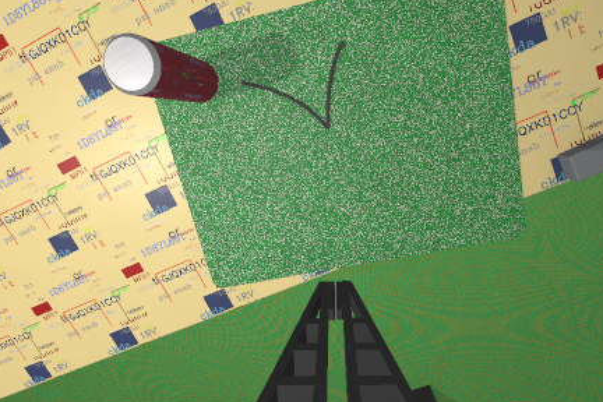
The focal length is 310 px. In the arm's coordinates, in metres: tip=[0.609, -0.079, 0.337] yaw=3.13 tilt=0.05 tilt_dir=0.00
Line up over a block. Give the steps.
Block: at (599, 154)
Spot straight below the gripper: (344, 172)
Offset right in the image ≈ 0.309 m
Offset up in the image ≈ 0.026 m
Image right, in the arm's axes = (cos(yaw), sin(yaw)) = (cos(3.13), sin(3.13)) = (-1.000, 0.012)
Image up, in the arm's axes = (-sin(yaw), cos(yaw)) = (-0.012, -1.000)
Move = offset right × image right + offset up × image up = 0.309 × (-1.000, 0.012) + 0.026 × (-0.012, -1.000) = (-0.309, -0.022) m
New position = tip + move = (0.609, -0.079) + (-0.309, -0.022) = (0.300, -0.101) m
Length of the move = √((-0.309)² + (-0.022)²) = 0.310 m
Lined up before moving (within 0.02 m)? 0.310 ≥ 0.02, so no
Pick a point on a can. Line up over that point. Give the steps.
Can: at (158, 70)
Spot straight below the gripper: (344, 172)
Offset right in the image ≈ -0.163 m
Offset up in the image ≈ 0.115 m
Image right, in the arm's axes = (cos(yaw), sin(yaw)) = (cos(3.13), sin(3.13)) = (-1.000, 0.012)
Image up, in the arm's axes = (-sin(yaw), cos(yaw)) = (-0.012, -1.000)
Move = offset right × image right + offset up × image up = -0.163 × (-1.000, 0.012) + 0.115 × (-0.012, -1.000) = (0.162, -0.117) m
New position = tip + move = (0.609, -0.079) + (0.162, -0.117) = (0.771, -0.196) m
Length of the move = √(0.162² + (-0.117)²) = 0.200 m
Lined up before moving (within 0.02 m)? 0.200 ≥ 0.02, so no
